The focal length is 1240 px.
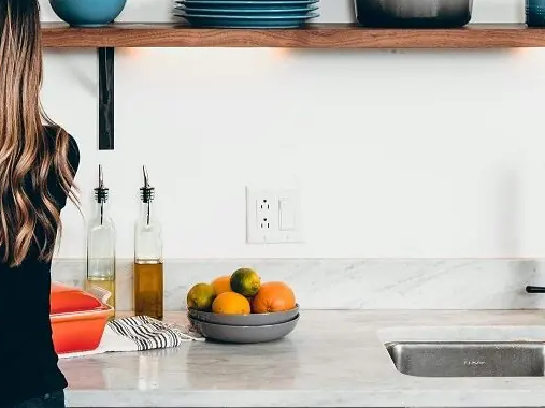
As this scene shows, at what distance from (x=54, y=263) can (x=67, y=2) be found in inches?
22.2

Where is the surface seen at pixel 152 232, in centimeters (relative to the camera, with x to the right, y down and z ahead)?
(-25, 6, 255)

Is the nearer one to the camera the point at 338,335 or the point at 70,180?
the point at 70,180

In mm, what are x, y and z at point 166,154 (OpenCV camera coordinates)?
(-223, -105, 2594)

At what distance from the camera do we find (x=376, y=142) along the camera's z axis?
2.62m

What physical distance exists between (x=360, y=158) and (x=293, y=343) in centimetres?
48

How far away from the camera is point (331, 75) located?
260cm

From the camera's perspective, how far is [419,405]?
6.70ft

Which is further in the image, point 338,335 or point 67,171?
point 338,335

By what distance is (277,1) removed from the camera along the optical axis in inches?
92.3

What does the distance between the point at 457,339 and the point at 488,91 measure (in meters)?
0.53

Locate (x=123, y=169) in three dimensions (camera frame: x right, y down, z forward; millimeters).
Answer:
(-313, -73, 2589)

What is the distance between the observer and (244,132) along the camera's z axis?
8.52 ft

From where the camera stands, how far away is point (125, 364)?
2172 mm

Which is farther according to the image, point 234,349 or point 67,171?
point 234,349

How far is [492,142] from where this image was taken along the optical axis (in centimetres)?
263

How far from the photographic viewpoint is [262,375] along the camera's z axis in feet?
6.91

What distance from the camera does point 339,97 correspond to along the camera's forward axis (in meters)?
2.60

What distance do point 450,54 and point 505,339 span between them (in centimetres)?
60

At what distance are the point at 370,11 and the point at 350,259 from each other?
0.54 metres

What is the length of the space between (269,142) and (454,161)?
1.28ft
